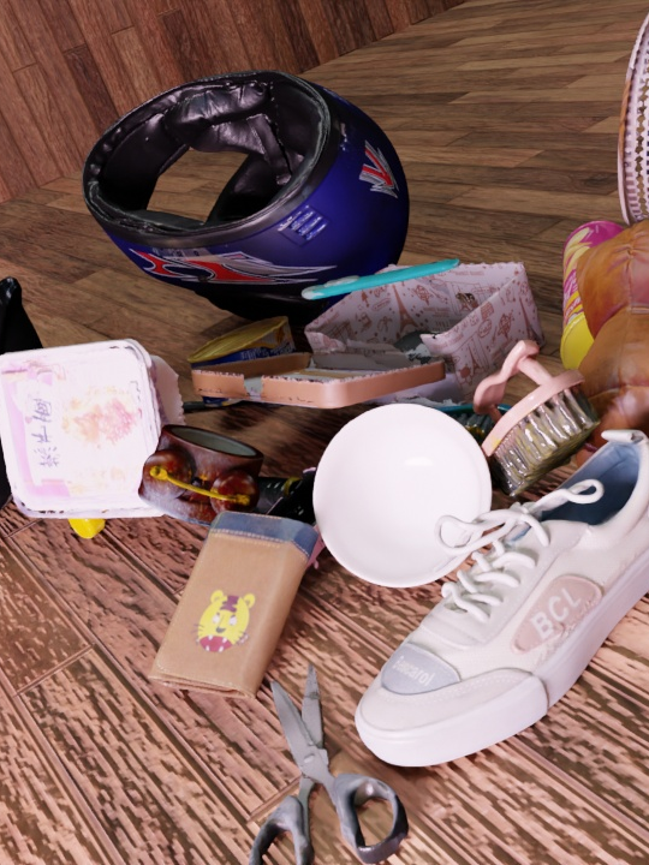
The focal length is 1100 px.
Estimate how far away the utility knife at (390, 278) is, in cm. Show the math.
Edges: (301, 296), (459, 260)
Actual size across the line of sight ≈ 14.3 cm
Size in the image = √((459 − 301)² + (296 − 260)²) = 162 px
Depth = focal length × actual size ÷ size in the image = 1100 × 14.3 ÷ 162 = 97.1 cm
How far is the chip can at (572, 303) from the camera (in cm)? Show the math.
Edges: (605, 220), (564, 368)
Actual size across the line of sight ≈ 13.0 cm
Size in the image = √((605 − 564)² + (368 − 220)²) = 154 px
Depth = focal length × actual size ÷ size in the image = 1100 × 13.0 ÷ 154 = 92.9 cm
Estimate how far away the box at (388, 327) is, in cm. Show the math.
Edges: (195, 391), (535, 305)
Actual size across the line of sight ≈ 29.6 cm
Size in the image = √((535 − 195)² + (391 − 305)²) = 351 px
Depth = focal length × actual size ÷ size in the image = 1100 × 29.6 ÷ 351 = 92.8 cm
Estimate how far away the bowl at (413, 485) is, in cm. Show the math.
Edges: (401, 403), (401, 588)
Actual size across the line of sight ≈ 12.3 cm
Size in the image = 588 − 403 = 185 px
Depth = focal length × actual size ÷ size in the image = 1100 × 12.3 ÷ 185 = 73.1 cm
